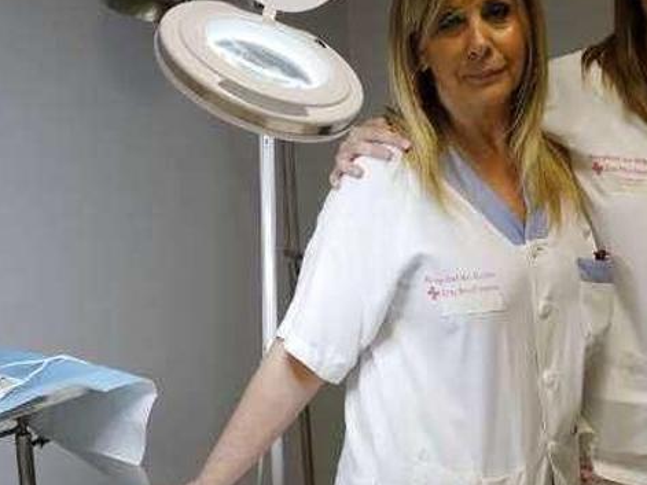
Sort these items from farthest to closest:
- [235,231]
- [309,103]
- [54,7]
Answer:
[235,231] → [54,7] → [309,103]

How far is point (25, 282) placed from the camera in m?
2.04

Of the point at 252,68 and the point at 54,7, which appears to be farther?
the point at 54,7

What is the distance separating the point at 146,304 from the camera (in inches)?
89.0

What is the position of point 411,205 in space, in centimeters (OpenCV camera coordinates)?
(11, -4, 139)

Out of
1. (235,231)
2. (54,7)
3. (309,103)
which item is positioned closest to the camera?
(309,103)

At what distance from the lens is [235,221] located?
7.95 ft

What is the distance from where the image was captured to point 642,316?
1526 millimetres

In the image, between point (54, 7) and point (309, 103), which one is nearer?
point (309, 103)

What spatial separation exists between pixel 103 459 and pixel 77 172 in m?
0.64

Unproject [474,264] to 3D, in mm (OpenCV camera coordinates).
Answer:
(179, 26, 1372)

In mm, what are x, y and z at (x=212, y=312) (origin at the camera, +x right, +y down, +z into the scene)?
(-226, 143, 2401)

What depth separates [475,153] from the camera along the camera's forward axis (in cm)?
147

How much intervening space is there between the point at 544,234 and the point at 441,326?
0.18m

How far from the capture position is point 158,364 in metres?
2.31

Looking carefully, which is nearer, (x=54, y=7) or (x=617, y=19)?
(x=617, y=19)

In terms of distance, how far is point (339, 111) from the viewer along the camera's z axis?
4.15 ft

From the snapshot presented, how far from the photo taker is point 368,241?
138 centimetres

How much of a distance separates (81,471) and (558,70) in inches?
46.2

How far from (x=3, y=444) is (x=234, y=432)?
0.76m

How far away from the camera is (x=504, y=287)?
1374 mm

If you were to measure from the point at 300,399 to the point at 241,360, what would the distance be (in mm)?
1026

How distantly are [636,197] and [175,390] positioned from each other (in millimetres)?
1154
